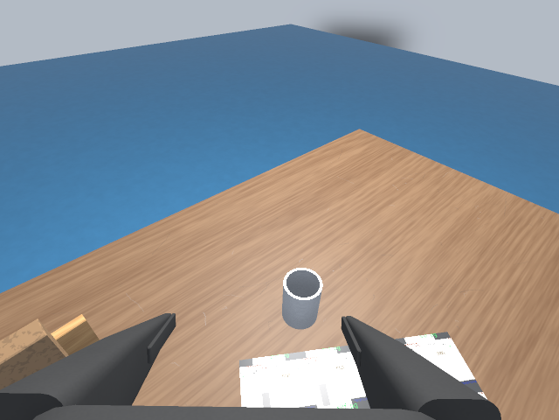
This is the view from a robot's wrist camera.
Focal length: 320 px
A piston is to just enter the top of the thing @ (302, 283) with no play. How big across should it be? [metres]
0.032 m
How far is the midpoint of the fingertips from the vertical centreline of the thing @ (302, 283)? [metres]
0.106 m
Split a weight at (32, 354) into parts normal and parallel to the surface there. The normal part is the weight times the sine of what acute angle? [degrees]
0 degrees
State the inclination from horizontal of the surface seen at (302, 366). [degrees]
0 degrees
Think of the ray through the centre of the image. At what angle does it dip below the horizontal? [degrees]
40 degrees
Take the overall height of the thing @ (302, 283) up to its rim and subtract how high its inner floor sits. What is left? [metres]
0.049 m
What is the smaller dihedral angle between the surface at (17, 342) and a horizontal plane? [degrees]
0 degrees
